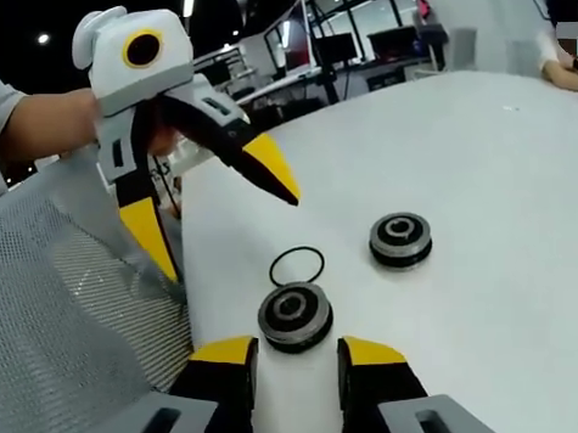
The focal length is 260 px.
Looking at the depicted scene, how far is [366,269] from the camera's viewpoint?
169 mm

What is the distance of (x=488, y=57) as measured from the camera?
4.072ft

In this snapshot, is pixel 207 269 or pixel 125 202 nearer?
pixel 125 202

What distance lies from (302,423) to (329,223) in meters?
0.166

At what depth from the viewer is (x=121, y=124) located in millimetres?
141

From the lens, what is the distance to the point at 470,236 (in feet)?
0.506

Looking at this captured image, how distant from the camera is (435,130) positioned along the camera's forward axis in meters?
0.329

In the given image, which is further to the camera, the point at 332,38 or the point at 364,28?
the point at 364,28

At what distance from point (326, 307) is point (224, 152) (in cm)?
11.9

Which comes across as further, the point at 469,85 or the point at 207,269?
the point at 469,85

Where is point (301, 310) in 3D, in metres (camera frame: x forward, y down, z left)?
(0.135, 0.052, -0.006)

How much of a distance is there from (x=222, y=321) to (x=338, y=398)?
0.100 m

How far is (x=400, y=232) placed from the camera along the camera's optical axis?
0.162 m

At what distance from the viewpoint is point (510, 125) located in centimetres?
27.1

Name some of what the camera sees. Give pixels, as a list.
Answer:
- thin black rubber ring [296,266]

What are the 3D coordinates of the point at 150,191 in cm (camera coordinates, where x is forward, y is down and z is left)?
(12.8, -1.3, 7.7)

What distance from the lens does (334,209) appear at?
24.3 centimetres

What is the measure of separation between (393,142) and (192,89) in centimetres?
27.7
